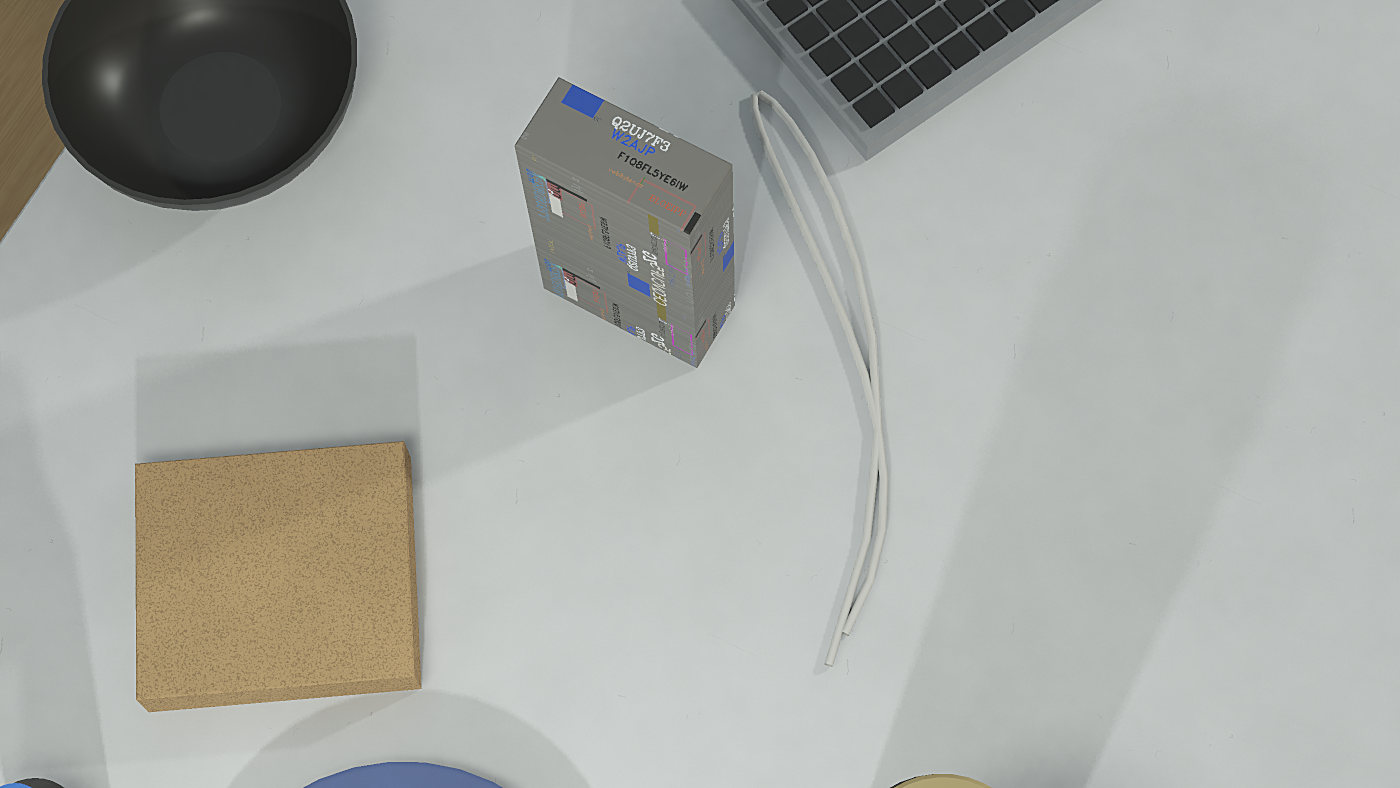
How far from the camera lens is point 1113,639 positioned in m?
1.228

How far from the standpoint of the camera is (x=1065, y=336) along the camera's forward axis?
128.3cm

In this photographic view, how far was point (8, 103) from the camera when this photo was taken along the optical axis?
217.2cm

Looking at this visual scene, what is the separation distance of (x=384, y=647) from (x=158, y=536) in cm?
12.8

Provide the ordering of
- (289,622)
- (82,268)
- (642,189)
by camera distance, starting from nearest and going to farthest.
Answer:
(642,189) → (289,622) → (82,268)

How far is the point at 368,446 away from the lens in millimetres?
1239

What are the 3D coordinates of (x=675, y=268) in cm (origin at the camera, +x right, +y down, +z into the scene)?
(-1.2, -5.9, 116.6)

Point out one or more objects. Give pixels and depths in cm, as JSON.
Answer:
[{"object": "bowl", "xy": [198, 93], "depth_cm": 133.5}]

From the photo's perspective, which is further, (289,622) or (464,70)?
(464,70)

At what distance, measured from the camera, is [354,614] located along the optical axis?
1210 millimetres

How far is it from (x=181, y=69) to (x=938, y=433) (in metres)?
0.453

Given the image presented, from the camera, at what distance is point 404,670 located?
3.937ft

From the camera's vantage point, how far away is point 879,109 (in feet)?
4.298

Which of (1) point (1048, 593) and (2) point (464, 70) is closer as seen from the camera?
(1) point (1048, 593)

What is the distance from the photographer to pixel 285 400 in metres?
1.279

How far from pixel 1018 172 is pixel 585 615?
1.083 feet

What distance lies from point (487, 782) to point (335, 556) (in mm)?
135

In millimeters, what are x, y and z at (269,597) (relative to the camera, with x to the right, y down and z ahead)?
(-211, 100, 1214)
